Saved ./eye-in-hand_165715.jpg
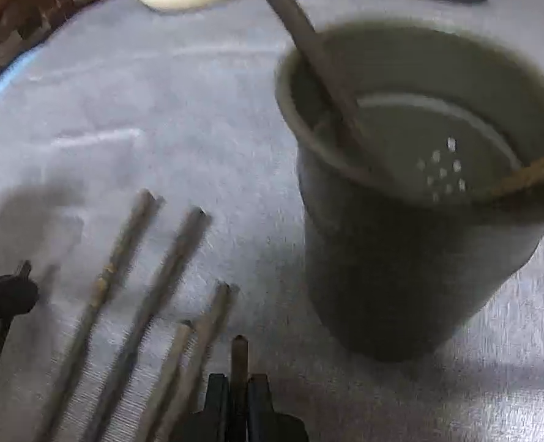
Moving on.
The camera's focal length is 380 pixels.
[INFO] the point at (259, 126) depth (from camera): 0.221 meters
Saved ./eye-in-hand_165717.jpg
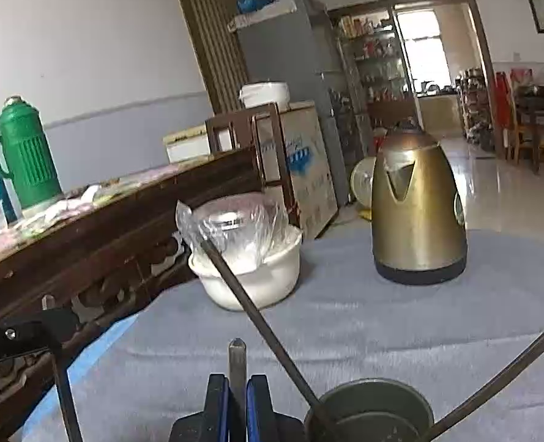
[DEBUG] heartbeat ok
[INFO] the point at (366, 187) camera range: 2.561 meters
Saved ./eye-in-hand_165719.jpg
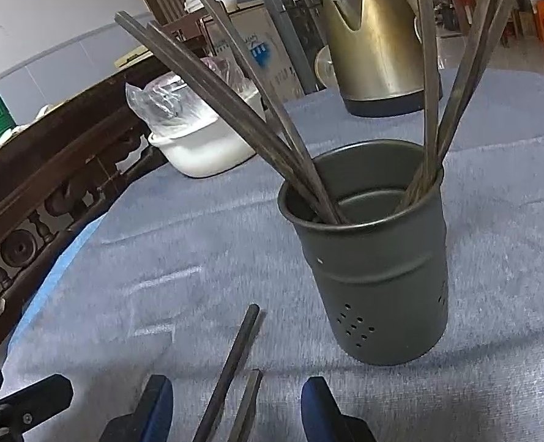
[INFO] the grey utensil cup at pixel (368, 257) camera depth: 0.153 meters
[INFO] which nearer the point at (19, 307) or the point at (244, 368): The point at (244, 368)
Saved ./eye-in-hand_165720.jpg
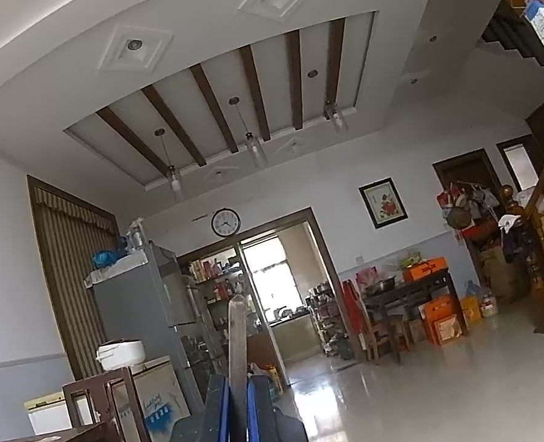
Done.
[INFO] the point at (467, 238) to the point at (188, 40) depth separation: 2.193 meters
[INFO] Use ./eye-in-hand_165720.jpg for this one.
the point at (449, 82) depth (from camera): 4.519 meters
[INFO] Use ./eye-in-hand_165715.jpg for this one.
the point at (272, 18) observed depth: 0.317 meters
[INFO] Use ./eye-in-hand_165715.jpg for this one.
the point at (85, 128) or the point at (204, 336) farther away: The point at (85, 128)
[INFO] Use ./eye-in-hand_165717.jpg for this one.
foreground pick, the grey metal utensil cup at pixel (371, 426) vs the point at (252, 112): The grey metal utensil cup at pixel (371, 426)
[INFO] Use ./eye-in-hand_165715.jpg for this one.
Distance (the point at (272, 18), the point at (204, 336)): 0.295 meters
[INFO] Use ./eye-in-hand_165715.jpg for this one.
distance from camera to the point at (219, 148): 0.213 meters
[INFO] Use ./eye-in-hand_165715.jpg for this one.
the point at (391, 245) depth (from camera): 0.071 meters
